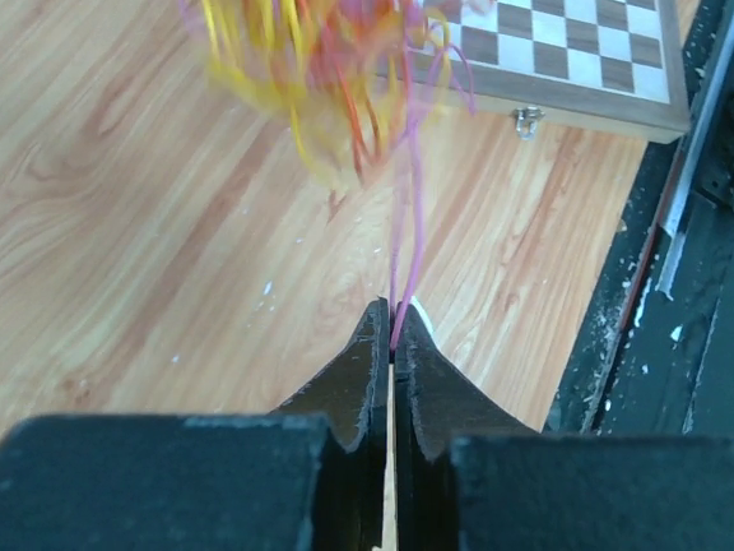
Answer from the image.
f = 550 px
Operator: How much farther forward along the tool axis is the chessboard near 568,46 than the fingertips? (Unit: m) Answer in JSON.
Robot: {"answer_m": 0.332}
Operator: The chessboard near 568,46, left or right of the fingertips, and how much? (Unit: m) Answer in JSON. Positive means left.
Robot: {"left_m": -0.141}
